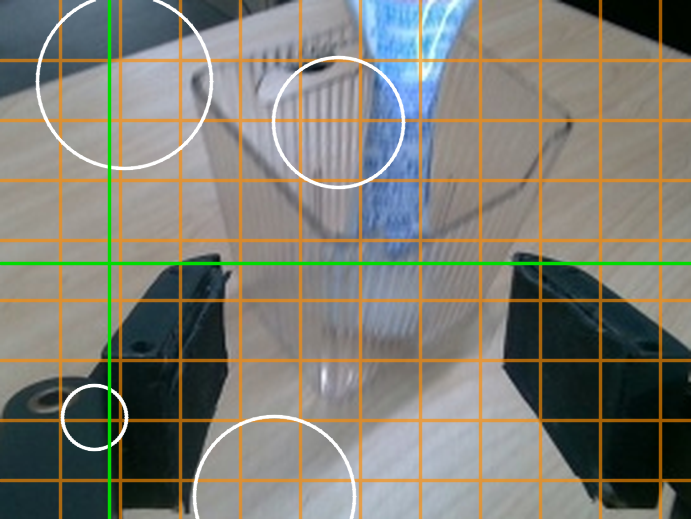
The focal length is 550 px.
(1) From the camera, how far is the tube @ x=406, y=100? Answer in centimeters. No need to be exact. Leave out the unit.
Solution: 20
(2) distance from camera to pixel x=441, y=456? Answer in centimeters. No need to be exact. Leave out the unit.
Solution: 22
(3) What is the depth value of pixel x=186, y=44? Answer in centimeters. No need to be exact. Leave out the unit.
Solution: 43
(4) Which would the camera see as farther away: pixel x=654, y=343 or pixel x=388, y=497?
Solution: pixel x=388, y=497
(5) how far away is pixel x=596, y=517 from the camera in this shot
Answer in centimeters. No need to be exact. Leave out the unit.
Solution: 21
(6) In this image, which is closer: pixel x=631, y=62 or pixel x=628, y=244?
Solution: pixel x=628, y=244
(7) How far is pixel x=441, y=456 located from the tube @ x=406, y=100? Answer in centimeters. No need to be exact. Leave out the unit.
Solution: 14
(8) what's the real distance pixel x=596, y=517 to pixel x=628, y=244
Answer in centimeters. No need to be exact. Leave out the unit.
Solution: 16
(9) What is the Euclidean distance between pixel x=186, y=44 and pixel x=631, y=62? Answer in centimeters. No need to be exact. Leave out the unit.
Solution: 35
